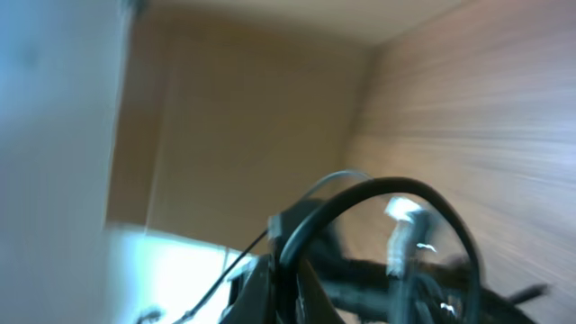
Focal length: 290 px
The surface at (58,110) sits 105.4 centimeters from the camera.
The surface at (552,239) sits 32.3 centimeters from the camera.
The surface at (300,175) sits 98.3 centimeters from the camera.
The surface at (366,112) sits 90.7 centimeters from the camera.
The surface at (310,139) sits 96.3 centimeters from the camera.
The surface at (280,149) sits 96.1 centimeters from the camera.
